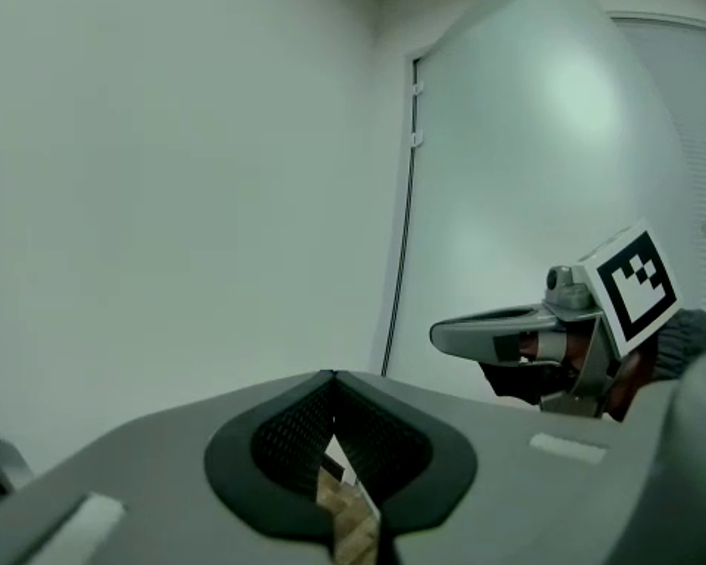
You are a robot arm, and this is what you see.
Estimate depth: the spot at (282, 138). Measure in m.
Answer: 0.626
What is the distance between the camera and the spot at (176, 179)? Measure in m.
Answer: 0.419
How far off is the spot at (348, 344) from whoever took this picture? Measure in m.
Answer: 0.965
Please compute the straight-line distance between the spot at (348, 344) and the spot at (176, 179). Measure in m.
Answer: 0.866
